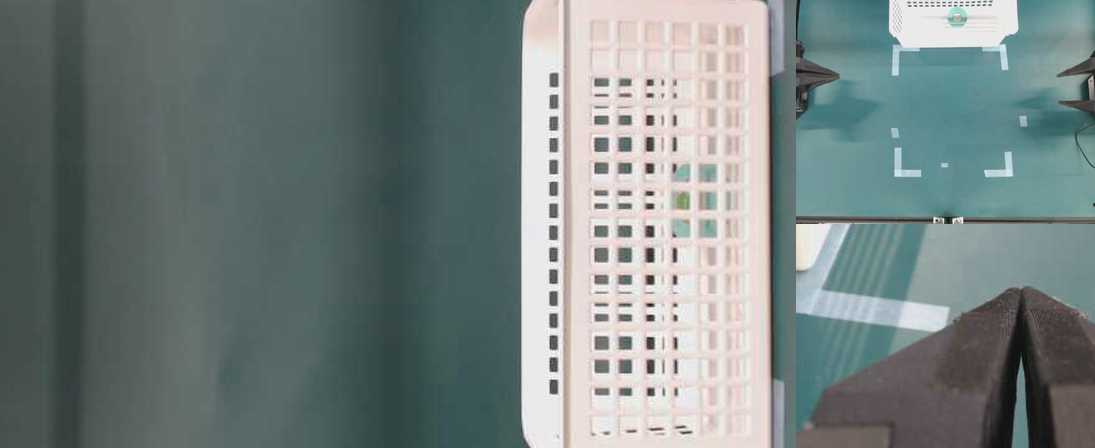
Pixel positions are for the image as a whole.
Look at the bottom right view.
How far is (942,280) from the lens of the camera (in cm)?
35.1

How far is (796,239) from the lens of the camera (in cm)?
32.9

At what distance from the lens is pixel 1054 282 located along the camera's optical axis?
35.1 cm

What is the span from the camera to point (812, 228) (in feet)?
1.09

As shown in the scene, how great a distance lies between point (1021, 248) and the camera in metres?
0.37

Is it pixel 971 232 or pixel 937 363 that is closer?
pixel 937 363

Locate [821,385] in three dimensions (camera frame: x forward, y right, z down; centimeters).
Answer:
(30.5, -5.8, 2.3)

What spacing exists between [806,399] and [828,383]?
0.01 meters

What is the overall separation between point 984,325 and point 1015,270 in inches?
9.62

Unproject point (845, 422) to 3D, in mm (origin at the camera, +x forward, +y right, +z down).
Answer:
(74, -11, 10)

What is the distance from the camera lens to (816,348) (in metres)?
0.32

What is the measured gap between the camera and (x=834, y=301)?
1.116 feet

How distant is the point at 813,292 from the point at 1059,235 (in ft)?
0.48

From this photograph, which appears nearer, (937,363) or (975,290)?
(937,363)

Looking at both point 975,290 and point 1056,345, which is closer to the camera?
point 1056,345

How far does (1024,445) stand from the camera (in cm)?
28.2

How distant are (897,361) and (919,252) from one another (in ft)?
0.90
